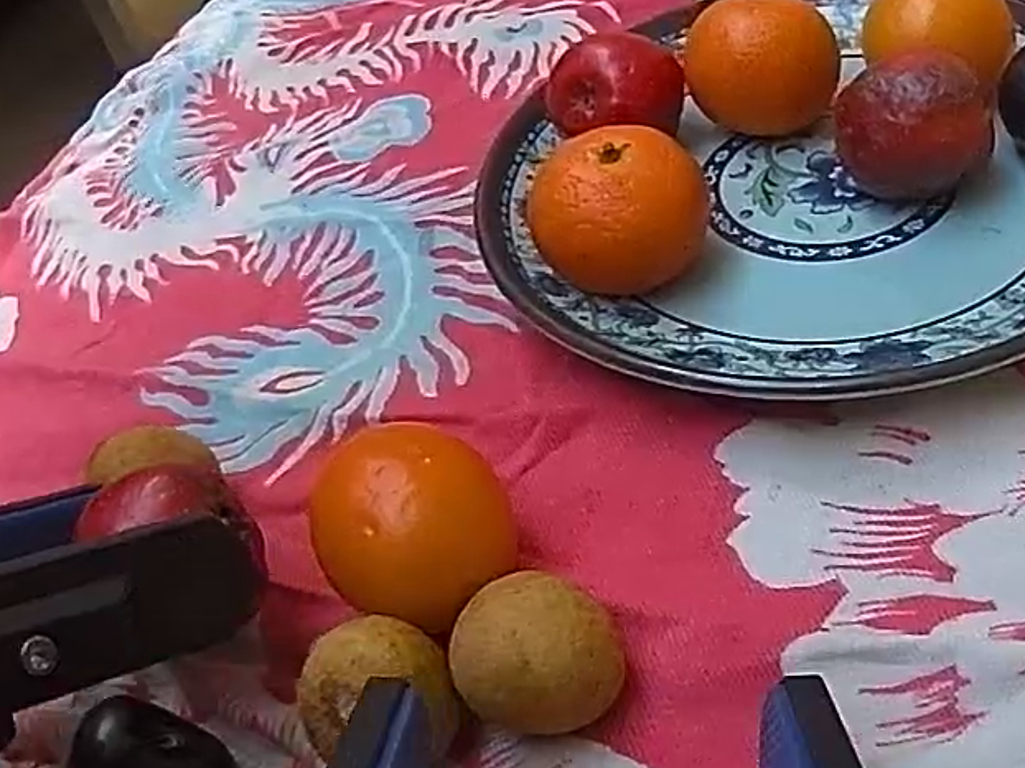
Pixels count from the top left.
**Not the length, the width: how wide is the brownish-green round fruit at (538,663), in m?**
0.024 m

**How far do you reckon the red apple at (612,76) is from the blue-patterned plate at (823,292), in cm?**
6.8 cm

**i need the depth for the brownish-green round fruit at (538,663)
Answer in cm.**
13.4 cm

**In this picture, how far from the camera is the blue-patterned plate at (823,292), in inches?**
7.3 in

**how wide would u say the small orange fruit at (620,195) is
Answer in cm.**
3.4 cm

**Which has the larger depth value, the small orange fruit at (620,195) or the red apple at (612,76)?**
the red apple

